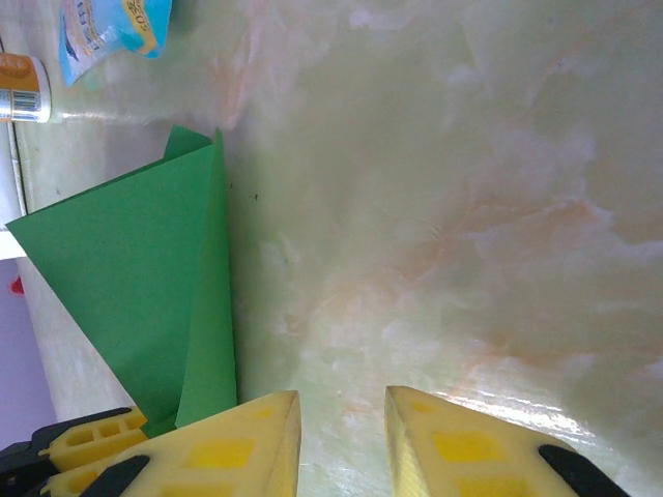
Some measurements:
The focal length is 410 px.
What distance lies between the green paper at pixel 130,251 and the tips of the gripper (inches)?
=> 4.7
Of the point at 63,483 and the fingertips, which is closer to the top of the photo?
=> the fingertips
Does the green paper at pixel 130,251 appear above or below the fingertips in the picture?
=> above
